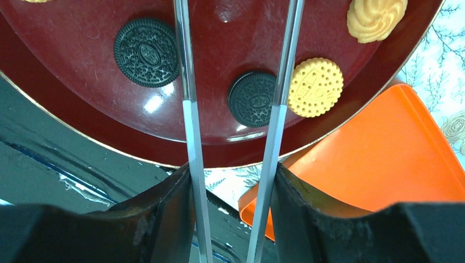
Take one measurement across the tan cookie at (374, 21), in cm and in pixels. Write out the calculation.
Physical size ≈ 3.7 cm
Opposite edges: (347, 21), (398, 21)
Size in the image = 398 - 347 = 51 px
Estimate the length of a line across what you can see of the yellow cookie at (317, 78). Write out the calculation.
Physical size ≈ 4.8 cm
Opposite edges: (310, 117), (322, 58)
Size in the image = sqrt((322 - 310)^2 + (117 - 58)^2) = 60 px
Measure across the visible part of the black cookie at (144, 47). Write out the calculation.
Physical size ≈ 4.4 cm
Opposite edges: (141, 19), (150, 87)
Size in the image = sqrt((150 - 141)^2 + (87 - 19)^2) = 69 px
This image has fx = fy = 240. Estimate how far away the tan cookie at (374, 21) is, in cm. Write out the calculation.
Depth = focal length * physical size / size in the image = 240 * 3.7 / 51 = 17.4 cm
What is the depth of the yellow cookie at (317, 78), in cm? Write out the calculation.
Depth = focal length * physical size / size in the image = 240 * 4.8 / 60 = 19.2 cm
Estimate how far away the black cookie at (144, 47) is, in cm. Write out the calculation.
Depth = focal length * physical size / size in the image = 240 * 4.4 / 69 = 15.3 cm
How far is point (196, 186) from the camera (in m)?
0.12
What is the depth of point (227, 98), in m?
0.19
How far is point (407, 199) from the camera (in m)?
0.29
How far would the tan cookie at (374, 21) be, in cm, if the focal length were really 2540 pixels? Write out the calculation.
Depth = focal length * physical size / size in the image = 2540 * 3.7 / 51 = 184.3 cm
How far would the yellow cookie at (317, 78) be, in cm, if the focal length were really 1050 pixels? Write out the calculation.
Depth = focal length * physical size / size in the image = 1050 * 4.8 / 60 = 84.0 cm
